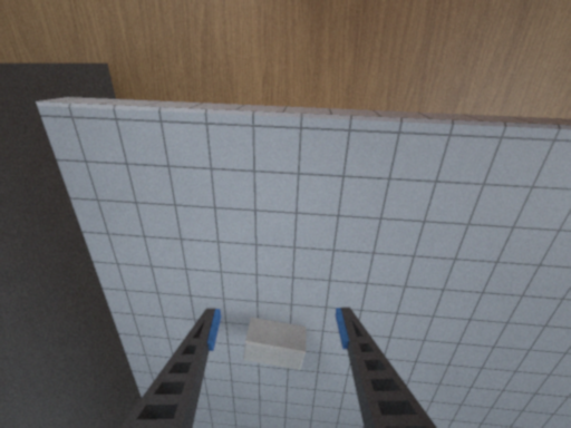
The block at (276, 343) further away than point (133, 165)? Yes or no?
yes
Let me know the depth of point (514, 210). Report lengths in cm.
18.0
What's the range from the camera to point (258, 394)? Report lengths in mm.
296
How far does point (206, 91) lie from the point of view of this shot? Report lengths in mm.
747
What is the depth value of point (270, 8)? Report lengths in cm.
65.1
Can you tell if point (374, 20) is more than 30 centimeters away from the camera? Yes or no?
yes
